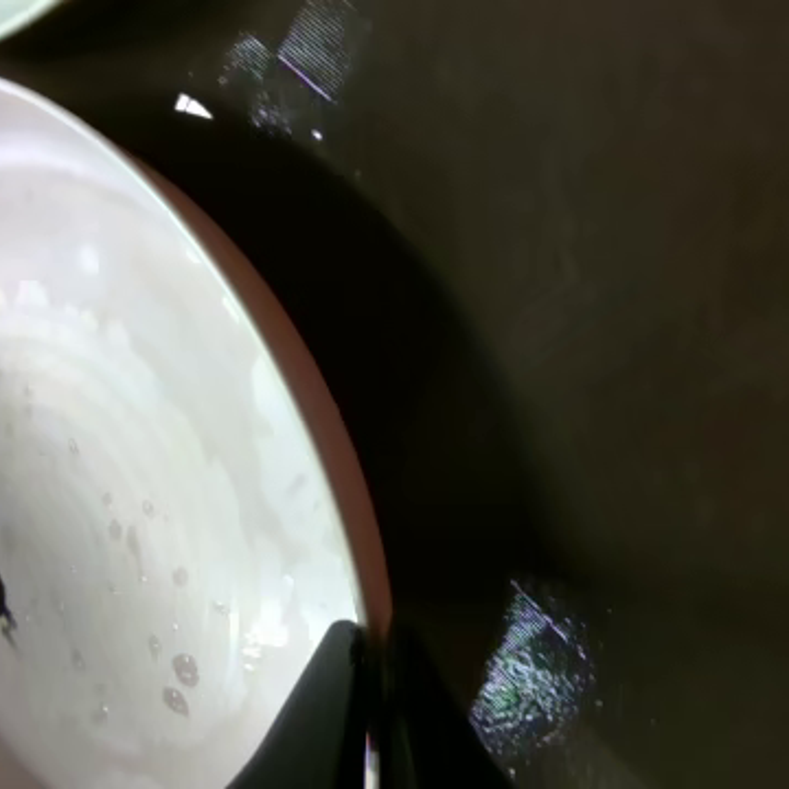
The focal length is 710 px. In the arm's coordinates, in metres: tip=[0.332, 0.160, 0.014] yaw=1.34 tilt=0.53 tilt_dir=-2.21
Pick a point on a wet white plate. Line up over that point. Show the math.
Wet white plate: pixel (25, 336)
Where the gripper would land: (436, 583)
Error right in the picture ≈ -0.089 m
Error up in the picture ≈ 0.034 m
Picture right, in the arm's axes = (cos(yaw), sin(yaw)) = (cos(1.34), sin(1.34)) = (0.229, 0.973)
Picture up, in the arm's axes = (-sin(yaw), cos(yaw)) = (-0.973, 0.229)
Move = error right × picture right + error up × picture up = -0.089 × (0.229, 0.973) + 0.034 × (-0.973, 0.229) = (-0.053, -0.079) m
Target = tip + move = (0.332, 0.160) + (-0.053, -0.079) = (0.279, 0.081) m
Length of the move = √((-0.053)² + (-0.079)²) = 0.095 m
Lined up before moving (within 0.02 m)? 0.095 ≥ 0.02, so no
